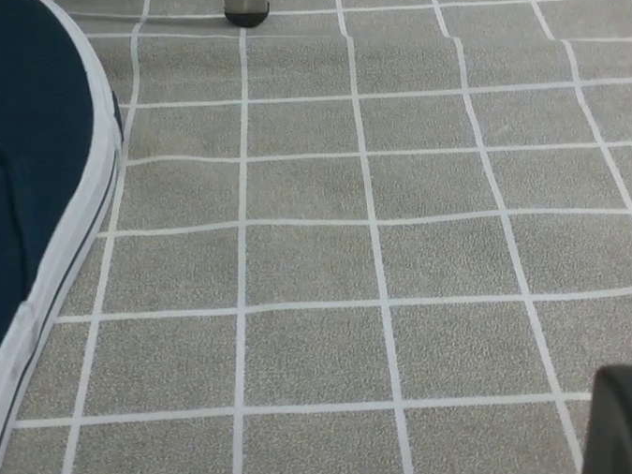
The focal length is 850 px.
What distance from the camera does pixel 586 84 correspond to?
0.371 metres

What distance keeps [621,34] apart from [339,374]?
23.5 cm

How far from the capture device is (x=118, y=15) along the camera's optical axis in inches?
16.31

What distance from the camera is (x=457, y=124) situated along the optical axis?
0.353 m

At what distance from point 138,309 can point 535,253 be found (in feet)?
0.455

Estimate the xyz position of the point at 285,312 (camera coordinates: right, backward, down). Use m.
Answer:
(-0.010, -0.282, 0.025)

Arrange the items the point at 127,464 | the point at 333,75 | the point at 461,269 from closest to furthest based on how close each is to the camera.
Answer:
the point at 127,464, the point at 461,269, the point at 333,75

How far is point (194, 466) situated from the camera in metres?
0.242

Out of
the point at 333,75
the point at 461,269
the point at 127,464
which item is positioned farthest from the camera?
the point at 333,75

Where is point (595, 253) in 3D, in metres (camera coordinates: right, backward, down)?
(0.097, -0.299, 0.006)

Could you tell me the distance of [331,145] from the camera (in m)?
0.344

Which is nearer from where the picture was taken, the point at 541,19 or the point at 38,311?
the point at 38,311

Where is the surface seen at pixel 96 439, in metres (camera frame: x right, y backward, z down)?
(-0.064, -0.249, 0.060)

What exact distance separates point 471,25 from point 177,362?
0.230 metres

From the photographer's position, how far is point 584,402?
0.838 ft

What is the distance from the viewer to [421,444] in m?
0.246

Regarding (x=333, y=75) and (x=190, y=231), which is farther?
(x=333, y=75)

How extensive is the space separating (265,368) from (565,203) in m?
0.131

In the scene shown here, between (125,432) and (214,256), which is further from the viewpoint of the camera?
(214,256)

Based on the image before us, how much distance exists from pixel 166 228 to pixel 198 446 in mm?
94

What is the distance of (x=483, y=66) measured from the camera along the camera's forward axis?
382 millimetres

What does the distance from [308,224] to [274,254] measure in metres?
0.019

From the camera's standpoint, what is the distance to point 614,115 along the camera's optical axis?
0.355m
